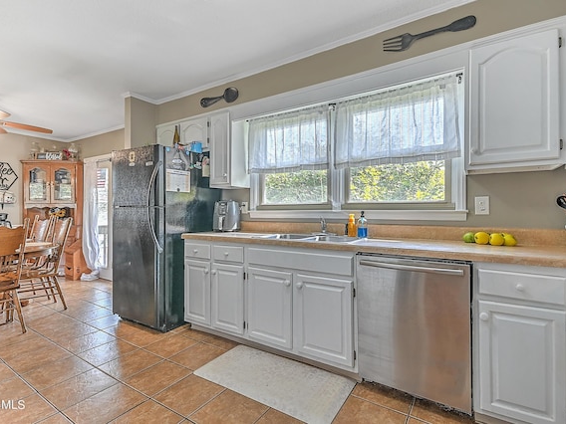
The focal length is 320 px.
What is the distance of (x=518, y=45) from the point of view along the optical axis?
178 centimetres

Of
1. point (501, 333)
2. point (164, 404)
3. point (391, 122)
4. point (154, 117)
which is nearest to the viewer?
point (501, 333)

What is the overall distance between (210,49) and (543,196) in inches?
107

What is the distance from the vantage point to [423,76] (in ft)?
7.19

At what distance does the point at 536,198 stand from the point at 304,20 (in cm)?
199

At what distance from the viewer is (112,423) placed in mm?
1653

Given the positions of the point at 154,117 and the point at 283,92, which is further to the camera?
the point at 154,117

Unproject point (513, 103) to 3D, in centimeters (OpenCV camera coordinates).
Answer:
(132, -62, 177)

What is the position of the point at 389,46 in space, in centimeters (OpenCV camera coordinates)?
(80, -125, 236)

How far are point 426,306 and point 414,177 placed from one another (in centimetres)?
107

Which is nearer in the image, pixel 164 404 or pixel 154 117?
pixel 164 404

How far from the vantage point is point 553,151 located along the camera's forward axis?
1.67 m

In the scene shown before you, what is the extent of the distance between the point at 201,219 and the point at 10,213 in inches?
160

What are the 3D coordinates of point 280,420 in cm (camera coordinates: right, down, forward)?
(-1, 110, 167)

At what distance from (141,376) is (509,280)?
7.39ft

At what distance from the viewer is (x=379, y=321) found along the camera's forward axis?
1866 mm

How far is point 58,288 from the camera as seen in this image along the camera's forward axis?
11.9 feet

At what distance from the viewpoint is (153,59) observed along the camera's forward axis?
2.93 metres

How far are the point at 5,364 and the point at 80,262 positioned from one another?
3.26 meters

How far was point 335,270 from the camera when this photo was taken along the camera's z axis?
2.05 metres

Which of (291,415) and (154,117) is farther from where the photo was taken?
(154,117)

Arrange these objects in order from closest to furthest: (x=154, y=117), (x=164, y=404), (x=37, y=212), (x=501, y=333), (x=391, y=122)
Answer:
(x=501, y=333) < (x=164, y=404) < (x=391, y=122) < (x=154, y=117) < (x=37, y=212)

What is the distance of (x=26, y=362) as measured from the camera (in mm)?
2336
